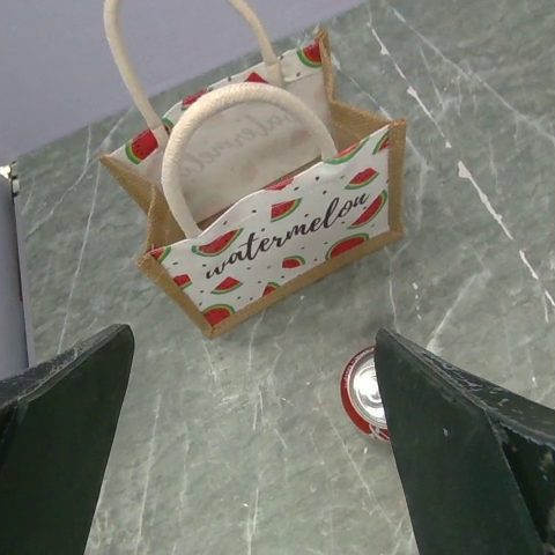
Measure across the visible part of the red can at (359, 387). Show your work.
Real size ≈ 5.1 cm
Opposite edges: (354, 356), (368, 433)
Apparent size = √((368 - 354)² + (433 - 356)²) = 78 px
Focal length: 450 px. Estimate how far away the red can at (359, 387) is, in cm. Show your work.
Distance = focal length · real size / apparent size = 450 · 5.1 / 78 = 29.4 cm
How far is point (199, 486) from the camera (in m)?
0.409
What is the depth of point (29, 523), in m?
0.082
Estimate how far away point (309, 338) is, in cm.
43.6
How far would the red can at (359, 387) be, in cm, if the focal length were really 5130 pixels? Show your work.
Distance = focal length · real size / apparent size = 5130 · 5.1 / 78 = 335.4 cm
